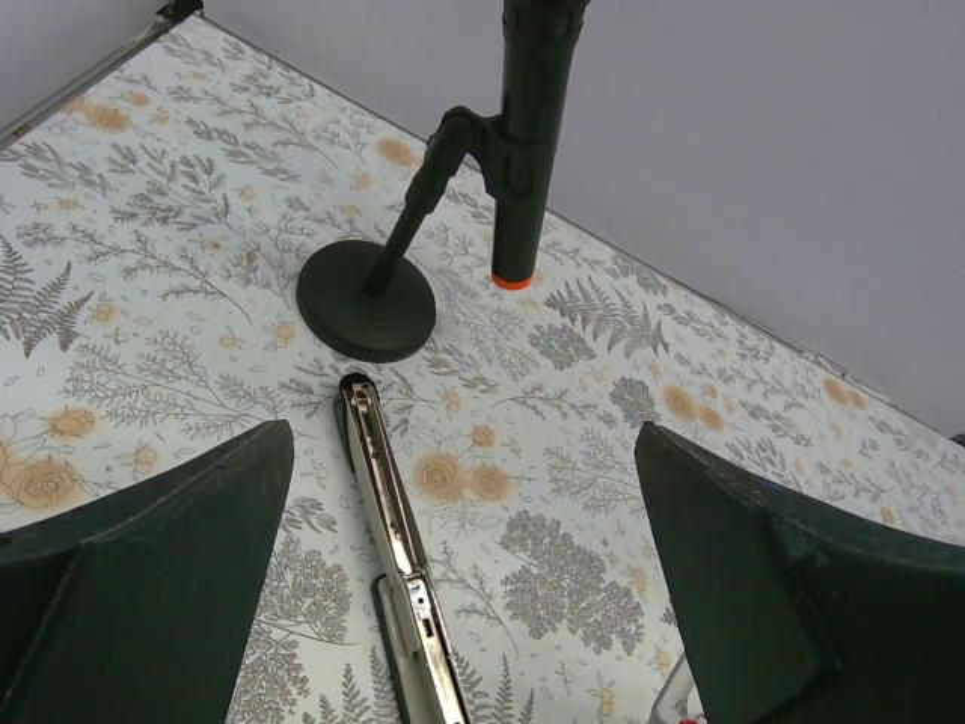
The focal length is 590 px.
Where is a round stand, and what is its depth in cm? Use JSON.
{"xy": [386, 328], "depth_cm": 46.5}
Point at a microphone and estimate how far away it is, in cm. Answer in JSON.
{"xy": [367, 302], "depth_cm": 46.6}
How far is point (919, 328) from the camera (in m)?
0.724
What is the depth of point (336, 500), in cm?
39.0
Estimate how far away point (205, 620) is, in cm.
10.2
